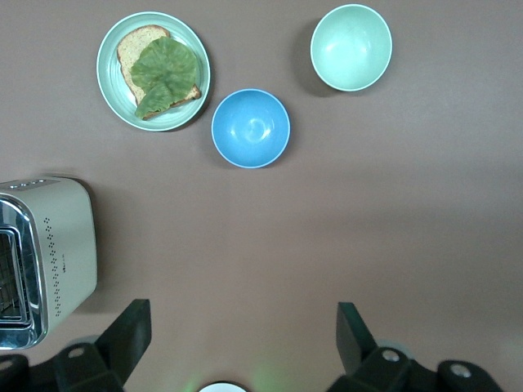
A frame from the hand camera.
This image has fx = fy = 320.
Relative to the toast plate seen at (118, 97), is the camera's pointing error a rightward one? -> yes
Suppose the toast plate seen at (118, 97) gets flicked horizontally so it crosses the whole picture before leaving. Does it go right or left? -> right
